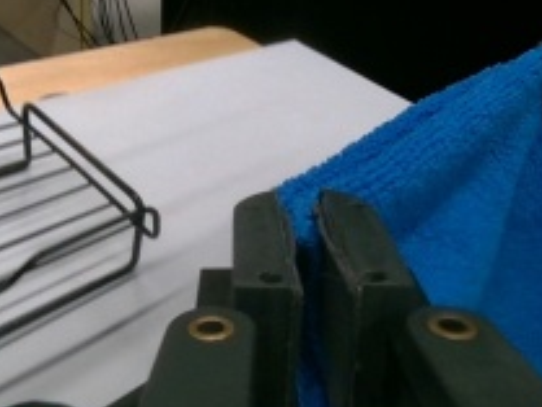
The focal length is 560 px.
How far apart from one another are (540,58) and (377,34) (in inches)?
47.34

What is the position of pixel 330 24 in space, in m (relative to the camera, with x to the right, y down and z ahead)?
(0.145, -0.441, 1.400)

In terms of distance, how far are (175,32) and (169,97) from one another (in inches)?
42.17

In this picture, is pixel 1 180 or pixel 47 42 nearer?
pixel 1 180

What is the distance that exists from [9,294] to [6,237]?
0.134 feet

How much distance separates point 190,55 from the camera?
0.551 meters

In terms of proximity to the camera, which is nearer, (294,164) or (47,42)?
(294,164)

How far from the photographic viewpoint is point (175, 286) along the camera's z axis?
0.284 meters

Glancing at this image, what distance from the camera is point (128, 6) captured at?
70.40 inches

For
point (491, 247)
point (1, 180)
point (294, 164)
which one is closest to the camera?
point (491, 247)

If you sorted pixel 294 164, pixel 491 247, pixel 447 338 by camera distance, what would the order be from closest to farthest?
pixel 447 338 < pixel 491 247 < pixel 294 164

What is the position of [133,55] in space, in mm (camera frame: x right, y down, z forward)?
(-131, -140, 529)

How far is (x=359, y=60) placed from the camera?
1370 millimetres

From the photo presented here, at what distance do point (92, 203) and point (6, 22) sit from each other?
5.814ft

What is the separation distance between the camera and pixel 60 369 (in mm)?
233

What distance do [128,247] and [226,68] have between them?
0.254 m

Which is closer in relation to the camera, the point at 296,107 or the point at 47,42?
the point at 296,107

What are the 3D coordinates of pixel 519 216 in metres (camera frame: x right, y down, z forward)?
(0.073, 0.004, 0.170)

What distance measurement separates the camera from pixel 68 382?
229 mm

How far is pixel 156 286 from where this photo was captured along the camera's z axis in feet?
0.924

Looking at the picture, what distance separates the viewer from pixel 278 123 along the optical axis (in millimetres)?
441

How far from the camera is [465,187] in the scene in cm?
15.8

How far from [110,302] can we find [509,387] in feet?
0.788
